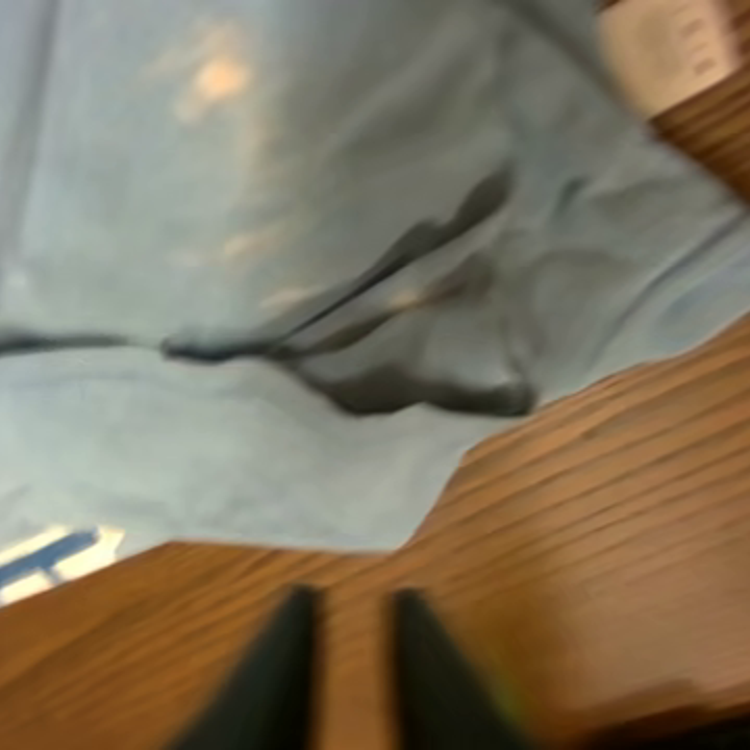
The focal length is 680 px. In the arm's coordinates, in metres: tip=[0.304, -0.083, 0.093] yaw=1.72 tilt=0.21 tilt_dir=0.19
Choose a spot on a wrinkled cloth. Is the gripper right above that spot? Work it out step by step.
Wrinkled cloth: pixel (271, 232)
Spot straight below the gripper: (350, 294)
Offset right in the image: about -0.019 m
Offset up in the image: about 0.017 m
Image right, in the arm's axes = (cos(yaw), sin(yaw)) = (cos(1.72), sin(1.72)) = (-0.149, 0.989)
Image up, in the arm's axes = (-sin(yaw), cos(yaw)) = (-0.989, -0.149)
Move = offset right * image right + offset up * image up = -0.019 * (-0.149, 0.989) + 0.017 * (-0.989, -0.149) = (-0.014, -0.021) m
Target = tip + move = (0.304, -0.083) + (-0.014, -0.021) = (0.290, -0.104) m
Distance to move = sqrt((-0.014)^2 + (-0.021)^2) = 0.025 m
Lined up (within 0.02 m)? 0.025 >= 0.02, so no
